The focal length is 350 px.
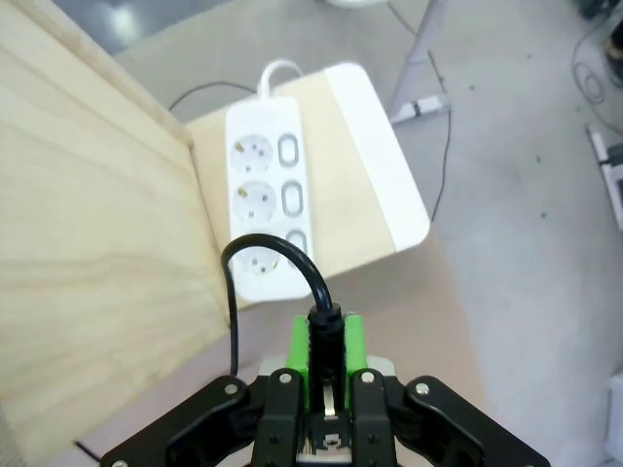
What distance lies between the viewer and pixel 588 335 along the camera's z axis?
123.2 centimetres

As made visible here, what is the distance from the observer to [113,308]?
138 millimetres

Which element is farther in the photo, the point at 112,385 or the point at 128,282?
the point at 128,282

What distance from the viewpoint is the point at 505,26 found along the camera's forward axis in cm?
135.2

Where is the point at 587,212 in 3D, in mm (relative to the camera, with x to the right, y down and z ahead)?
(1265, -132, 1268)

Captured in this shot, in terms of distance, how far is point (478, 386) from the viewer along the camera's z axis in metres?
0.37

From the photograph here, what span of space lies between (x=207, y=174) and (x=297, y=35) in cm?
133.4

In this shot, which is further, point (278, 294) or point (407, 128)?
point (407, 128)

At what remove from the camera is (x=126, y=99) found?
0.697ft

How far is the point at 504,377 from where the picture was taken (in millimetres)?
1248

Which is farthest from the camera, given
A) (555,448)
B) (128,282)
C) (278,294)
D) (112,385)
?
(555,448)

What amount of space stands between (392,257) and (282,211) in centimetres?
14.7

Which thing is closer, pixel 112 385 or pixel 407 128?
pixel 112 385

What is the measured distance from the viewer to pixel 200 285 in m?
0.26

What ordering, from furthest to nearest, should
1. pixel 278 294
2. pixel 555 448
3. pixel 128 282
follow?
pixel 555 448
pixel 278 294
pixel 128 282

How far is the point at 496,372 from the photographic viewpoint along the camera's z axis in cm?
125.2

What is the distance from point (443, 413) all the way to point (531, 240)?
1.48 meters

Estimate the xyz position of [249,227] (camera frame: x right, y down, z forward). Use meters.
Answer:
(-0.053, -0.012, 0.296)

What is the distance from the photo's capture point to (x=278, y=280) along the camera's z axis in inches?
11.40

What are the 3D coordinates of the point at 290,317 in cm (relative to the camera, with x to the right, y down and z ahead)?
(-2.4, 8.4, 38.1)

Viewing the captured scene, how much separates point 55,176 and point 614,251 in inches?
76.13

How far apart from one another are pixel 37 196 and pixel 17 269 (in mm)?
34

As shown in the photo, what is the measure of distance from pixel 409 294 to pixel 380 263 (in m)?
0.05
